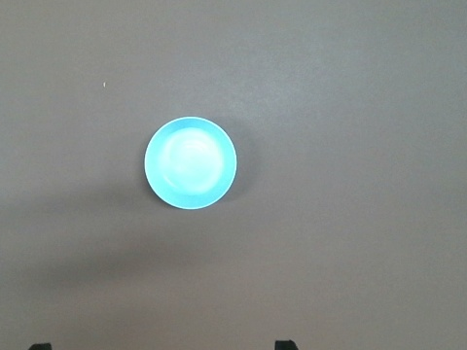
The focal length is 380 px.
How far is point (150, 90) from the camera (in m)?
0.516
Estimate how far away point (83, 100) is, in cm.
52.0
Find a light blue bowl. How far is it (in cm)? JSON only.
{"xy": [190, 161], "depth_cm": 53.0}
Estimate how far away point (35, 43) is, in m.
0.506
